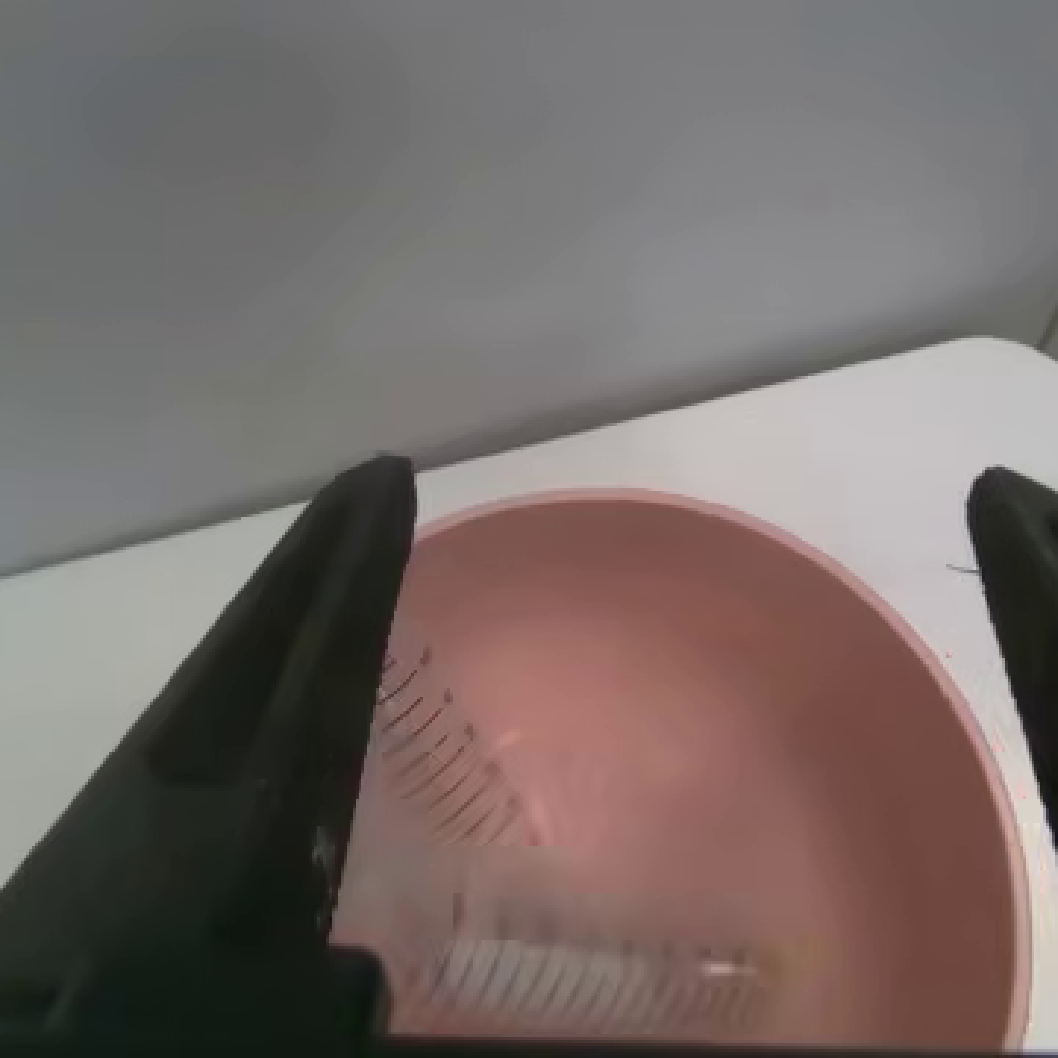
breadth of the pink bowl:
13 centimeters
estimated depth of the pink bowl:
22 centimeters
